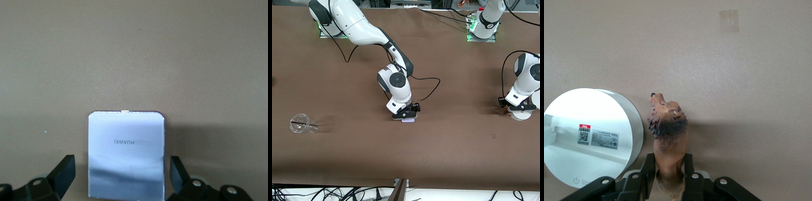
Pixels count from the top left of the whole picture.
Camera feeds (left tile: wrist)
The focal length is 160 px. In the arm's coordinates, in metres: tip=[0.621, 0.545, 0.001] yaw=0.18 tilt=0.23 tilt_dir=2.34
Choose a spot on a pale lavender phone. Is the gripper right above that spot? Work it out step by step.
Pale lavender phone: at (125, 155)
Going straight down, the gripper lands at: (124, 160)
Gap right in the picture ≈ 0.004 m
Gap up in the picture ≈ 0.008 m
Picture right, in the arm's axes = (cos(yaw), sin(yaw)) = (cos(0.18), sin(0.18)) = (0.984, 0.179)
Picture up, in the arm's axes = (-sin(yaw), cos(yaw)) = (-0.179, 0.984)
Move = gap right × picture right + gap up × picture up = 0.004 × (0.984, 0.179) + 0.008 × (-0.179, 0.984) = (0.003, 0.009) m
New position = tip + move = (0.621, 0.545) + (0.003, 0.009) = (0.624, 0.554) m
Distance to move = √(0.003² + 0.009²) = 0.009 m
Lined up (within 0.02 m)? 0.009 < 0.02, so yes
